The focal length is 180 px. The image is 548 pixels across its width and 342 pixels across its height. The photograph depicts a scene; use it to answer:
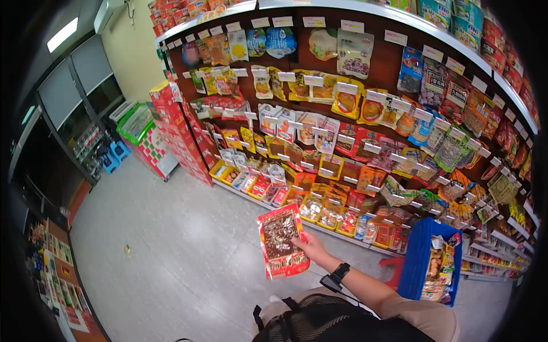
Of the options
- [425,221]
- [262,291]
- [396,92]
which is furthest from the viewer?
[262,291]

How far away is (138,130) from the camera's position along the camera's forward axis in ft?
6.270

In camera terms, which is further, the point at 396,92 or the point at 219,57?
the point at 219,57

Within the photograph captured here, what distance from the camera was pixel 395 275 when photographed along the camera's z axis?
1.097 meters

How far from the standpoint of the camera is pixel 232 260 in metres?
1.546

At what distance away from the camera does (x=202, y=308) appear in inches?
47.96

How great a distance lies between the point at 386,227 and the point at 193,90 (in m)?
2.151

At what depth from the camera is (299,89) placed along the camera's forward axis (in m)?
0.890

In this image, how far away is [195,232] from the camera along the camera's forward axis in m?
1.729

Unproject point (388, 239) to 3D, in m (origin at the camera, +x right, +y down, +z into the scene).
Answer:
(1.009, 0.589, 1.291)

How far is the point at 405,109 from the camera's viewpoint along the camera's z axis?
51.6 cm

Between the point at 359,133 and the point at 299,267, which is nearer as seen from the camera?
the point at 299,267

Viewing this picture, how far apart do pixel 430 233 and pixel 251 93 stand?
4.980ft

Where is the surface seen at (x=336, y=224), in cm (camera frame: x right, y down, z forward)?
(52.3, 44.0, 144.5)

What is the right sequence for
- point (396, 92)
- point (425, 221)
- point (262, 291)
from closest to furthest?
1. point (396, 92)
2. point (425, 221)
3. point (262, 291)

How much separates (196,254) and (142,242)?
885mm

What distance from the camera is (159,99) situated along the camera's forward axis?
3.609ft

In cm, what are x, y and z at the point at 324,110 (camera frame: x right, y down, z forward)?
(26.5, -36.0, 92.5)

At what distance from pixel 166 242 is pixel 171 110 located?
1471 millimetres

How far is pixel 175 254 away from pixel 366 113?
2.158 metres

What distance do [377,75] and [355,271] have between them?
802mm

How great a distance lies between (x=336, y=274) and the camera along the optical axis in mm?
438

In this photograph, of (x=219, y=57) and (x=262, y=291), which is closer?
(x=219, y=57)
